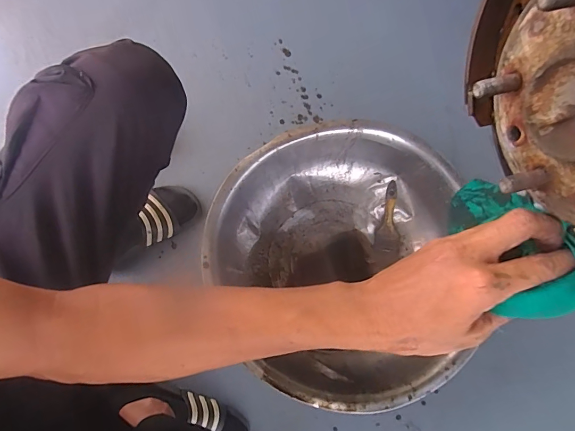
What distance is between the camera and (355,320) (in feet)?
0.92

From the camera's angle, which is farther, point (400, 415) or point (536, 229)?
point (400, 415)

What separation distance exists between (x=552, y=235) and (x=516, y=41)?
0.435ft

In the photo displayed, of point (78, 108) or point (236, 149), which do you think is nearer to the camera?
point (78, 108)

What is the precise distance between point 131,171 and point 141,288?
0.12 metres

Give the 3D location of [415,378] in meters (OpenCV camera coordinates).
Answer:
(0.213, 0.272, 0.645)

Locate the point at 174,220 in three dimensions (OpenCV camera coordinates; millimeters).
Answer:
(-237, 10, 782)

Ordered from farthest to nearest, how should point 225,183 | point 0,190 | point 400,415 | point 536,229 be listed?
point 400,415 → point 225,183 → point 0,190 → point 536,229

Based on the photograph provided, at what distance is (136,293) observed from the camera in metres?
0.30

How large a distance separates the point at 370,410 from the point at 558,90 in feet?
1.78

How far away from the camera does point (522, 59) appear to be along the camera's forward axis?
25.7 cm

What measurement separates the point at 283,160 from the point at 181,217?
0.798 feet

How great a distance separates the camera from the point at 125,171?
363 millimetres

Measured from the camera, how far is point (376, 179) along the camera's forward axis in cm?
82.8

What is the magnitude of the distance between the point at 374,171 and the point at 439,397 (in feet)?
1.58

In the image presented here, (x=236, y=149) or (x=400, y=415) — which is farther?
(x=236, y=149)

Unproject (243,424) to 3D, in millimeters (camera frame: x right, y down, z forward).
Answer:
(-83, 384, 693)

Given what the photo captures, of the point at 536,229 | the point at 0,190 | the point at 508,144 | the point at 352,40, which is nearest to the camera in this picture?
the point at 536,229

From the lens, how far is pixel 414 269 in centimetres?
28.3

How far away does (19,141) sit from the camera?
13.18 inches

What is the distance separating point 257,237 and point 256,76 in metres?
0.42

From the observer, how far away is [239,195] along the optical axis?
0.75 m

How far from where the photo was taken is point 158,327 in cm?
29.4
